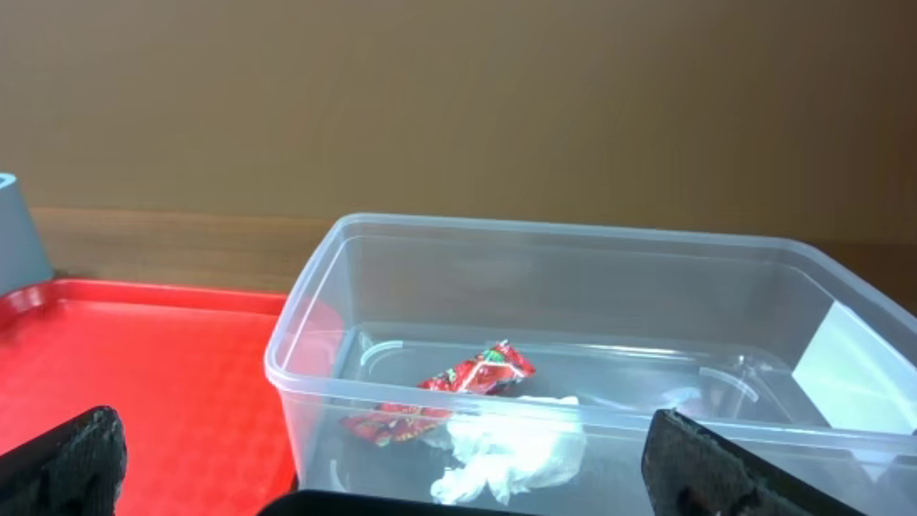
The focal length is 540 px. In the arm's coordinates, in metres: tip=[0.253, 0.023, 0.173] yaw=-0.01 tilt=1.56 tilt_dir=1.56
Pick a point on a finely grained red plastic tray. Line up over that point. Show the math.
Finely grained red plastic tray: at (72, 346)
Going straight down, the gripper lands: below the image
Offset right in the image ~ -0.243 m
Offset up in the image ~ 0.269 m
Image right, in the arm's axes = (cos(yaw), sin(yaw)) = (cos(-0.01), sin(-0.01)) = (1.000, -0.010)
Image up, in the arm's axes = (-sin(yaw), cos(yaw)) = (0.010, 1.000)
Move = offset right * image right + offset up * image up = -0.243 * (1.000, -0.010) + 0.269 * (0.010, 1.000) = (-0.240, 0.271) m
New position = tip + move = (0.253, 0.023) + (-0.240, 0.271) = (0.013, 0.294) m
Distance to move = sqrt((-0.240)**2 + 0.271**2) = 0.362 m
Lined up before moving (within 0.02 m)? 0.362 >= 0.02, so no
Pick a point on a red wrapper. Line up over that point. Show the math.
Red wrapper: at (498, 368)
Going straight down, the gripper lands: below the image
Offset right in the image ~ 0.078 m
Offset up in the image ~ 0.225 m
Image right, in the arm's axes = (cos(yaw), sin(yaw)) = (cos(-0.01), sin(-0.01)) = (1.000, -0.010)
Image up, in the arm's axes = (-sin(yaw), cos(yaw)) = (0.010, 1.000)
Move = offset right * image right + offset up * image up = 0.078 * (1.000, -0.010) + 0.225 * (0.010, 1.000) = (0.080, 0.224) m
New position = tip + move = (0.253, 0.023) + (0.080, 0.224) = (0.333, 0.247) m
Distance to move = sqrt(0.080**2 + 0.224**2) = 0.238 m
Lined up before moving (within 0.02 m)? 0.238 >= 0.02, so no
